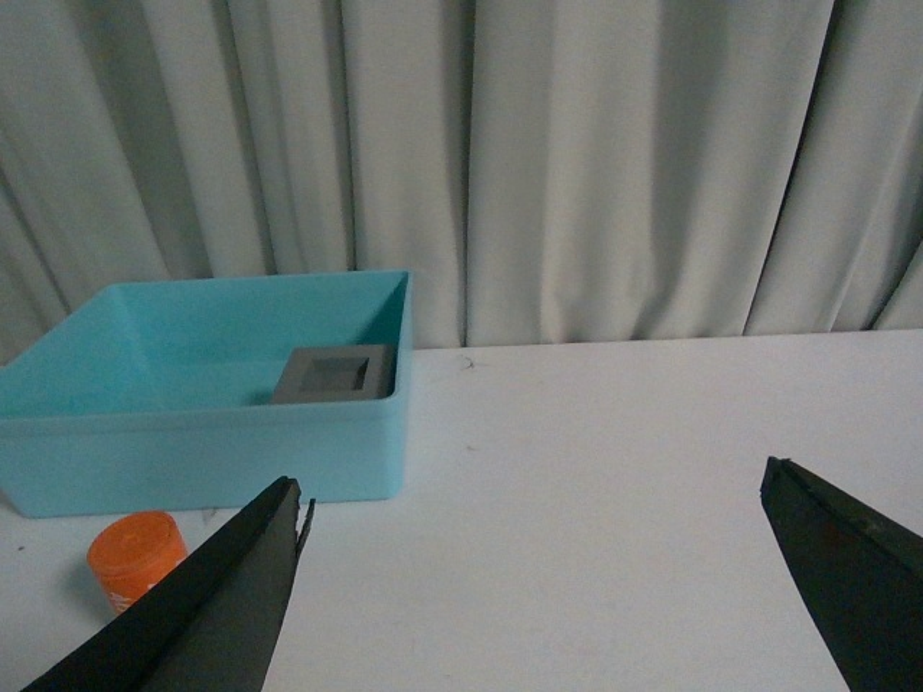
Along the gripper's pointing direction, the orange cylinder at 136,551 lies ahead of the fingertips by 14.1 centimetres.
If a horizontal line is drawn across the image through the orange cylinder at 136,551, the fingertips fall above it.
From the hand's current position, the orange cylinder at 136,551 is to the left.
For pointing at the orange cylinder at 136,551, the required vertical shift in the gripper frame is down.
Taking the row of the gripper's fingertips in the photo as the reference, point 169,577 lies below it.
